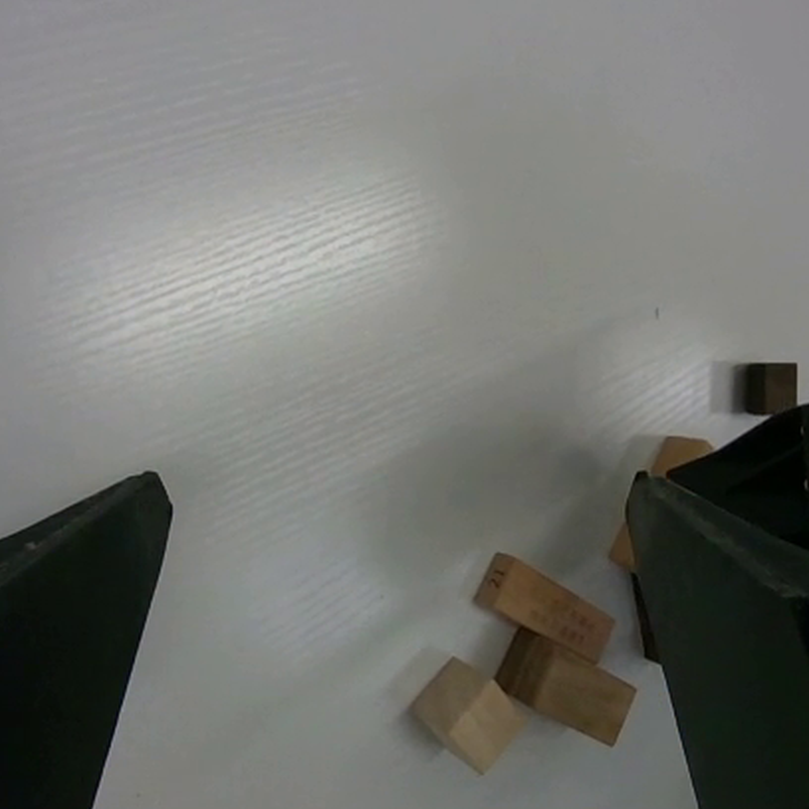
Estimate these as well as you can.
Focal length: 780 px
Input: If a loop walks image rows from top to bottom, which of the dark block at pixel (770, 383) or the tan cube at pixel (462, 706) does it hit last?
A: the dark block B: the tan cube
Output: B
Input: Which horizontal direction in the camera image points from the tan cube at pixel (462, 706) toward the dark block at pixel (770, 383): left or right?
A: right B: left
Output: A
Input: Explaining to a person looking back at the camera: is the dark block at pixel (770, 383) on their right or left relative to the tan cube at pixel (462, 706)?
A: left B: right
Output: A
